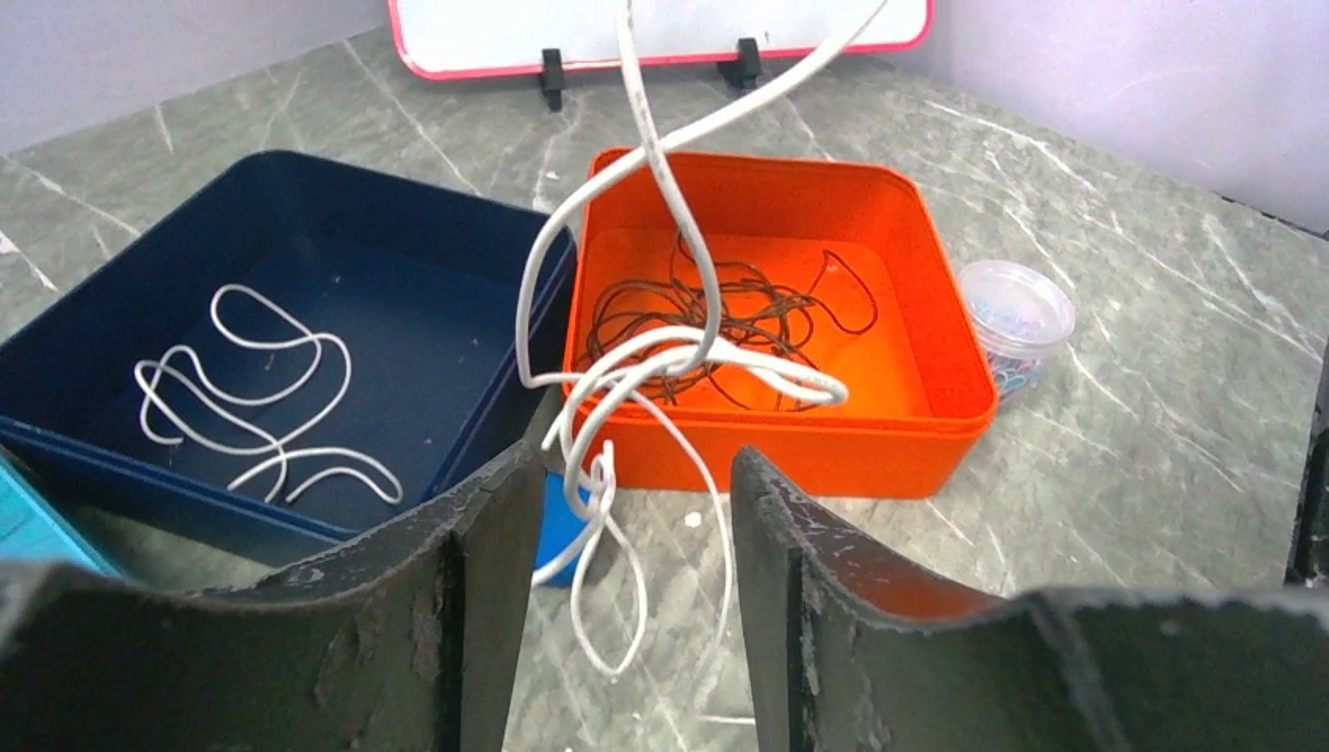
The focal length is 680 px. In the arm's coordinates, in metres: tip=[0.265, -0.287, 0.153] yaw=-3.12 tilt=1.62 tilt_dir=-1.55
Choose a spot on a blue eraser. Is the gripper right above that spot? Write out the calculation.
Blue eraser: at (564, 525)
Where the gripper would land: (620, 677)
Offset right in the picture ≈ -0.025 m
Offset up in the picture ≈ 0.051 m
Picture right, in the arm's axes = (cos(yaw), sin(yaw)) = (cos(-3.12), sin(-3.12)) = (-1.000, -0.022)
Picture up, in the arm's axes = (-sin(yaw), cos(yaw)) = (0.022, -1.000)
Move = offset right × picture right + offset up × picture up = -0.025 × (-1.000, -0.022) + 0.051 × (0.022, -1.000) = (0.026, -0.050) m
Goal = tip + move = (0.265, -0.287) + (0.026, -0.050) = (0.291, -0.337) m
Length of the move = √(0.026² + (-0.050)²) = 0.056 m
Lined up (within 0.02 m)? 0.056 ≥ 0.02, so no
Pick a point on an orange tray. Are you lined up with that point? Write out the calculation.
Orange tray: at (787, 210)
Where the gripper would land: (620, 677)
Offset right in the picture ≈ 0.087 m
Offset up in the picture ≈ 0.265 m
Picture right, in the arm's axes = (cos(yaw), sin(yaw)) = (cos(-3.12), sin(-3.12)) = (-1.000, -0.022)
Picture up, in the arm's axes = (-sin(yaw), cos(yaw)) = (0.022, -1.000)
Move = offset right × picture right + offset up × picture up = 0.087 × (-1.000, -0.022) + 0.265 × (0.022, -1.000) = (-0.081, -0.267) m
Goal = tip + move = (0.265, -0.287) + (-0.081, -0.267) = (0.184, -0.554) m
Length of the move = √((-0.081)² + (-0.267)²) = 0.279 m
Lined up (within 0.02 m)? 0.279 ≥ 0.02, so no
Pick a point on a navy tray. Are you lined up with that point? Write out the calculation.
Navy tray: at (384, 254)
Where the gripper would land: (620, 677)
Offset right in the picture ≈ -0.147 m
Offset up in the picture ≈ 0.224 m
Picture right, in the arm's axes = (cos(yaw), sin(yaw)) = (cos(-3.12), sin(-3.12)) = (-1.000, -0.022)
Picture up, in the arm's axes = (-sin(yaw), cos(yaw)) = (0.022, -1.000)
Move = offset right × picture right + offset up × picture up = -0.147 × (-1.000, -0.022) + 0.224 × (0.022, -1.000) = (0.152, -0.221) m
Goal = tip + move = (0.265, -0.287) + (0.152, -0.221) = (0.417, -0.508) m
Length of the move = √(0.152² + (-0.221)²) = 0.268 m
Lined up (within 0.02 m)? 0.268 ≥ 0.02, so no
